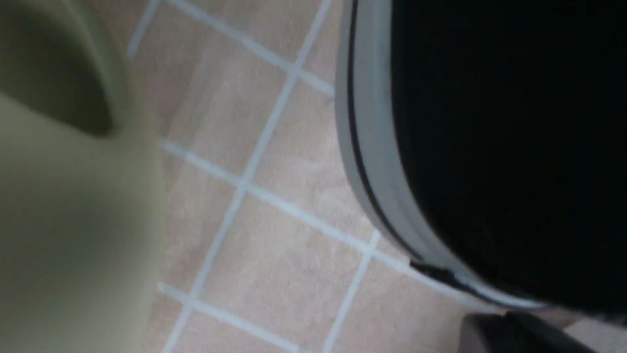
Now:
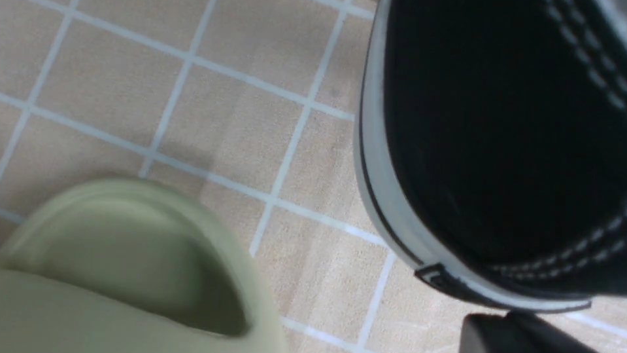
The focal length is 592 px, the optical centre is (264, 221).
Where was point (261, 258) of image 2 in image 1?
[141, 67]
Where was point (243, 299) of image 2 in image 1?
[112, 98]
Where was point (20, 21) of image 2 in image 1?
out of view
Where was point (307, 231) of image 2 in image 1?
[198, 43]
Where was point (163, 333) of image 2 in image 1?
[1, 112]
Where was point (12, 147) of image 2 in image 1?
out of view
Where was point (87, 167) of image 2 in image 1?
out of view
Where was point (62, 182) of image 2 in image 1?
out of view
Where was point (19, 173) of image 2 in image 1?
out of view
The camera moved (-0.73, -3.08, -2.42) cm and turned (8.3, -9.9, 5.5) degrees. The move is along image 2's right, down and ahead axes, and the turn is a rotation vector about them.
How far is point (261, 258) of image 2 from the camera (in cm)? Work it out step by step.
Match in image 1: (141, 67)
Lens distortion: small
Corrected for the turn = (141, 67) rotated by (-8.3, 9.9, -5.5) degrees = (237, 165)
Disparity in y = 165 - 258 = -93 px
Pixels from centre = 165 - 221 = -56 px
Depth = (focal length * move down - pixels from centre * move ahead) / disparity = (592 * (-3.08) - (-56) * (-2.42)) / (-93) = (-1823.36 - 135.52) / (-93) = -1958.88 / (-93) = 21.1 cm
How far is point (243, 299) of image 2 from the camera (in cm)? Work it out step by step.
Match in image 1: (112, 98)
Lens distortion: small
Corrected for the turn = (112, 98) rotated by (-8.3, 9.9, -5.5) degrees = (213, 197)
Disparity in y = 197 - 299 = -102 px
Pixels from centre = 197 - 221 = -24 px
Depth = (focal length * move down - pixels from centre * move ahead) / disparity = (592 * (-3.08) - (-24) * (-2.42)) / (-102) = (-1823.36 - 58.08) / (-102) = -1881.44 / (-102) = 18.4 cm
